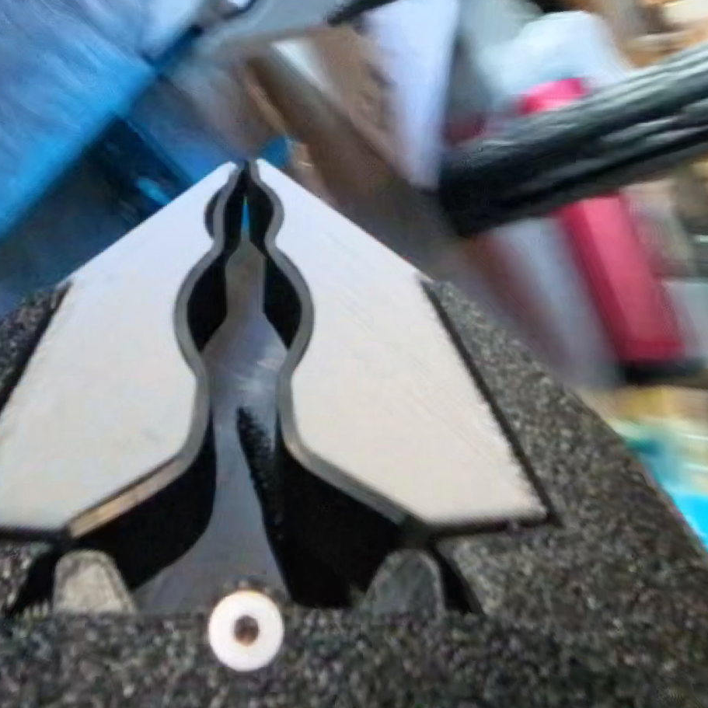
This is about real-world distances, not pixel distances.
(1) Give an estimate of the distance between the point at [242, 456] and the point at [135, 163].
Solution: It's about 0.103 m.
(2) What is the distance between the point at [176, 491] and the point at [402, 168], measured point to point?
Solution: 0.297 m
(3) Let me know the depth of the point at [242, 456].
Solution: Close to 0.215 m.
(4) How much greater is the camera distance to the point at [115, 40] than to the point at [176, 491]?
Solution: Depth difference is 0.126 m.
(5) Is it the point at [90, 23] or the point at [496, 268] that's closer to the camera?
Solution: The point at [90, 23], it seems.
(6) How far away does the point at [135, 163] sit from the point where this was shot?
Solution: It's 0.184 m away.
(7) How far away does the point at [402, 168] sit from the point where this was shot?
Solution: It's 0.340 m away.
